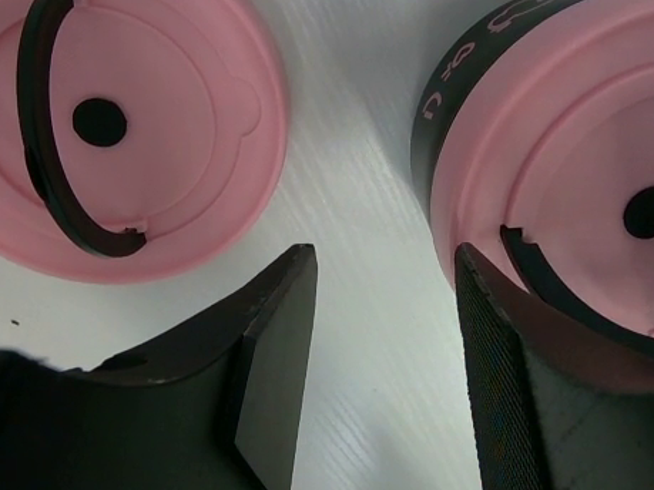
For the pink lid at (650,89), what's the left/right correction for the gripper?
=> Right 6.8 centimeters
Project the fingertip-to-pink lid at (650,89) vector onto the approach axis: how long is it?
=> 2.9 centimeters
